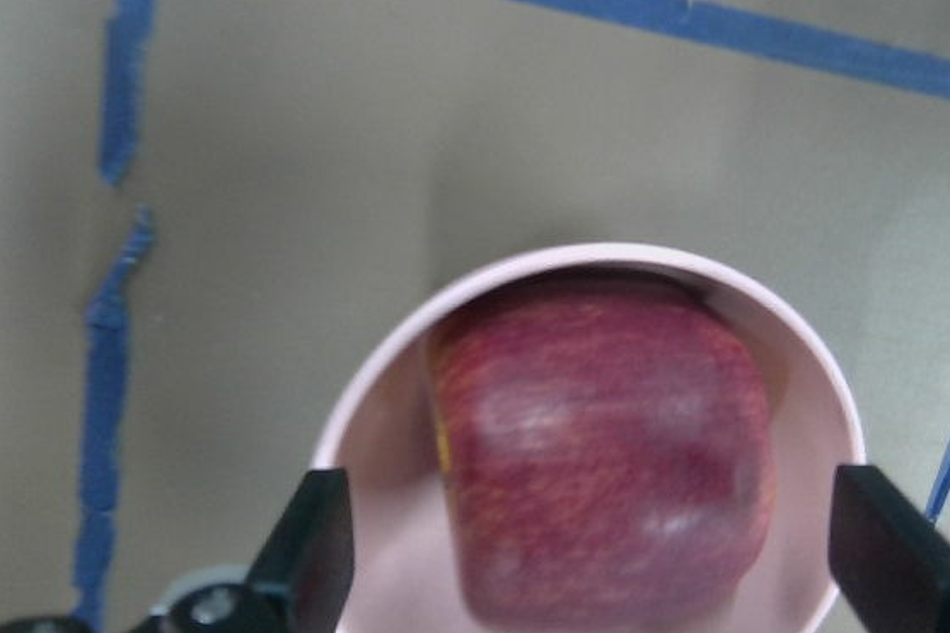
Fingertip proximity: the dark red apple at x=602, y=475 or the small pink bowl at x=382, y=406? the dark red apple
